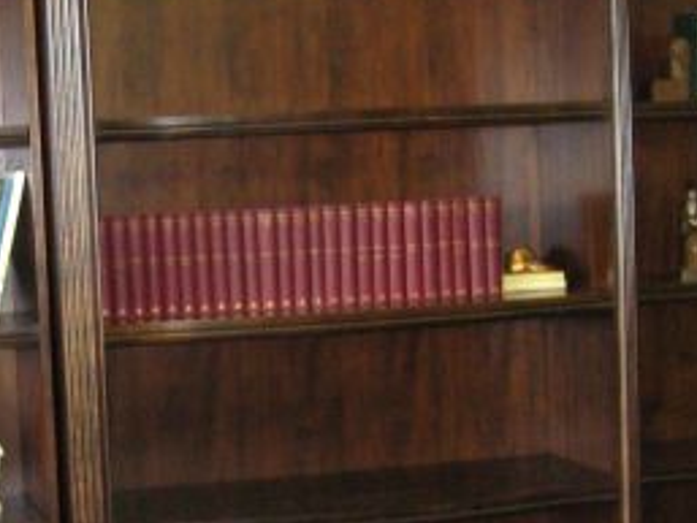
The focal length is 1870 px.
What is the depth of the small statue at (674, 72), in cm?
378.9
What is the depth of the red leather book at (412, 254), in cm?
360.4
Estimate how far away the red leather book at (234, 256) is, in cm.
352.5
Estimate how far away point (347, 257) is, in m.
3.58
